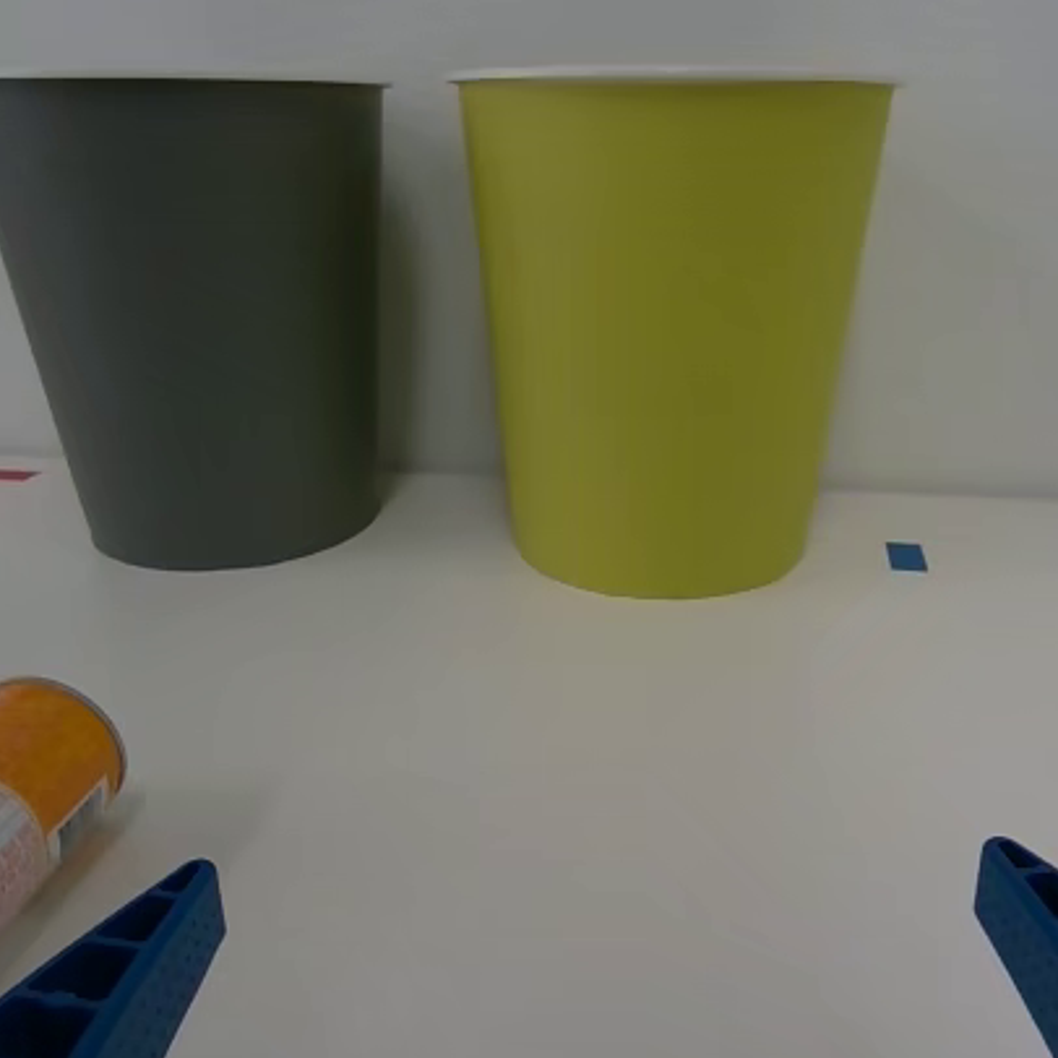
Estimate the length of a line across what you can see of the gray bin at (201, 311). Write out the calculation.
True size ≈ 22.8 cm
Opposite edges: (181, 79), (181, 566)
Apparent size = 566 - 79 = 487 px
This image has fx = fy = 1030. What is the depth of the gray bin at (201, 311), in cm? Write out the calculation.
Distance = focal length × true size / apparent size = 1030 × 22.8 / 487 = 48.2 cm
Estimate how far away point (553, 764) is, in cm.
36.7
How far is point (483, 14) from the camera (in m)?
0.542
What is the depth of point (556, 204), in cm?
41.7
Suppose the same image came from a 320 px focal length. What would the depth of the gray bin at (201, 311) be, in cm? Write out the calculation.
Distance = focal length × true size / apparent size = 320 × 22.8 / 487 = 15.0 cm
